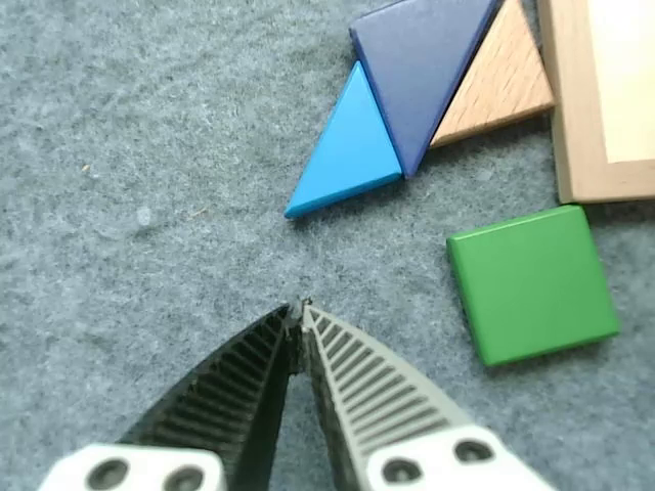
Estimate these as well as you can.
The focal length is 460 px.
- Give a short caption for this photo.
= Robot gripper above colourful blocks on grey felt
- Where along the depth axis is the green square @ (532, 281), counting from the camera? Report lengths in cm. Just the number.
= 11.8
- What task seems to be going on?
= Arranging or picking up shaped blocks
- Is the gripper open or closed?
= The gripper is closed, with its fingertips together.
- Can I get the width of the green square @ (532, 281)? Report lengths in cm. Just the number.
= 3.6
